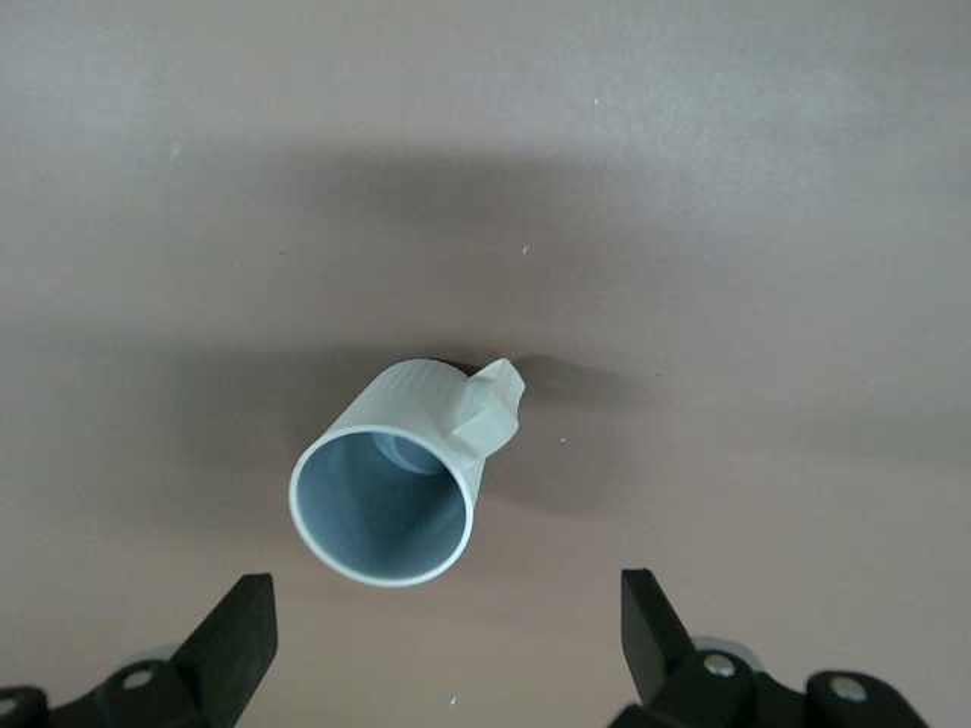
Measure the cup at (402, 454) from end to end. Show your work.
Actual size ≈ 12.1 cm
Edges: (349, 577), (443, 363)
Size in pixels = √((443 − 349)² + (577 − 363)²) = 234 px
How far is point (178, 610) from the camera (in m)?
0.432
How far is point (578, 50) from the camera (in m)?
0.277
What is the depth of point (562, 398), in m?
0.337
